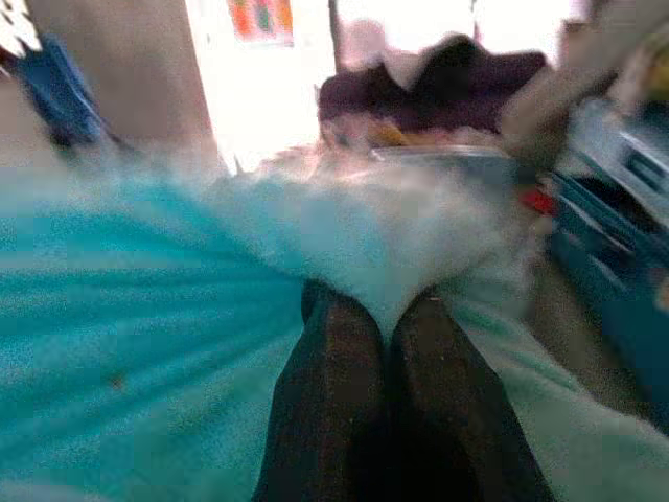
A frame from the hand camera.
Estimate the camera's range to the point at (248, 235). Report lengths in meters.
0.104 meters

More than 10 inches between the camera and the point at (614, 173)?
yes

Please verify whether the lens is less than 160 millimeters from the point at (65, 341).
yes

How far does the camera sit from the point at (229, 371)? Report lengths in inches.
3.7 inches

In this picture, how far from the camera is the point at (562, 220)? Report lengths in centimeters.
88.7 centimeters

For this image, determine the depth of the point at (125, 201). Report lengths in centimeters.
11.0 centimeters

